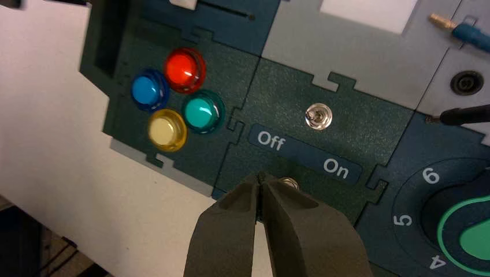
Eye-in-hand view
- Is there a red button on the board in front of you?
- Yes, there is a red button on the board.
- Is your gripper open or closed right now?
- Closed, or very nearly closed.
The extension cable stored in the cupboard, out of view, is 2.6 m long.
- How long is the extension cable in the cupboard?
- The extension cable in the cupboard is 2.6 m long.
- The thing at (x=318, y=116) is how far from the camera (m)?
- 0.158 metres
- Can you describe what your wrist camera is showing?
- I see a dark task board of interlocking panels on a light surface, with four round coloured buttons, an Off/On label, part of a numbered dial on the right, and dark gripper fingers at the bottom.
